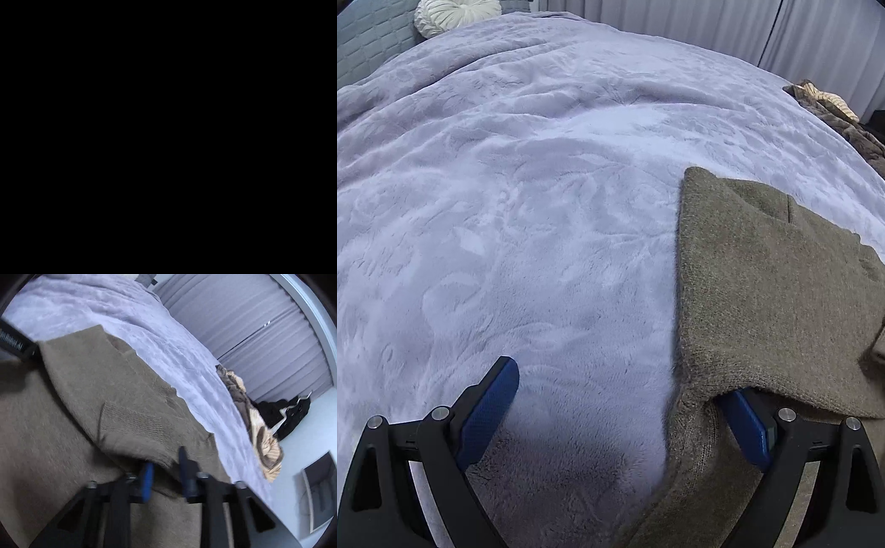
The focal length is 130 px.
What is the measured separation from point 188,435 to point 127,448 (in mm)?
112

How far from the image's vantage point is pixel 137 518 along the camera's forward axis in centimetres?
9.0

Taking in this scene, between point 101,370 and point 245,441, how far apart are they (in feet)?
1.466

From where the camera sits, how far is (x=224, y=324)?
1.158 metres

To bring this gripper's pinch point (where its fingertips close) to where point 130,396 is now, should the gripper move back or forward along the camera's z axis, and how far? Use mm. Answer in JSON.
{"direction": "forward", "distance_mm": 25}

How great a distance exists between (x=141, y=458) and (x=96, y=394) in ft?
0.268

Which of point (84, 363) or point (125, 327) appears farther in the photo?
point (125, 327)

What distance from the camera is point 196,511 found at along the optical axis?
13.1cm

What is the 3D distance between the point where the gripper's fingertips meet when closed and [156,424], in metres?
0.038

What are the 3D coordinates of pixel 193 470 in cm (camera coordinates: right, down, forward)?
(2.1, 4.0, 8.9)

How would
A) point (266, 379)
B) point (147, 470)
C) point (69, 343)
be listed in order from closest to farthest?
point (147, 470) → point (69, 343) → point (266, 379)

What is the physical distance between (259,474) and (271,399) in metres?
1.580

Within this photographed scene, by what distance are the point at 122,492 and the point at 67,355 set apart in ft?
0.555

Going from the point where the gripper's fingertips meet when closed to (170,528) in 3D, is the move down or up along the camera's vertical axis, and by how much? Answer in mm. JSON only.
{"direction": "down", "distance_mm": 80}

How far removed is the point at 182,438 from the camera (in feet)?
0.579

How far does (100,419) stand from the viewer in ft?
0.364

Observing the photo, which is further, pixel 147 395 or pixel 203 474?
pixel 147 395

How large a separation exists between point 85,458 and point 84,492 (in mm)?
37

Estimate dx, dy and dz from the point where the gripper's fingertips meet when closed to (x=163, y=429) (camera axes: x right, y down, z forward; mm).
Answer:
(-3, -22, 27)

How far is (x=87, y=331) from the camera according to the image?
15.8 centimetres

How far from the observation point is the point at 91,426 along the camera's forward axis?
10.4 centimetres

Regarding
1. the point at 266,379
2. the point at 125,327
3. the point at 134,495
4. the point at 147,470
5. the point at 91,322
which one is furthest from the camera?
the point at 266,379

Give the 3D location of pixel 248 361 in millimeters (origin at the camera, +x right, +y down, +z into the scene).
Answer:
(1035, -701, 1252)

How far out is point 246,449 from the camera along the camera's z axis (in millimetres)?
356

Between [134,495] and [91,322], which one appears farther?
[91,322]

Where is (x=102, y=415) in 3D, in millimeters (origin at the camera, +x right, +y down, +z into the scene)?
(-60, -2, 114)

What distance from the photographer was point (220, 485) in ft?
0.228
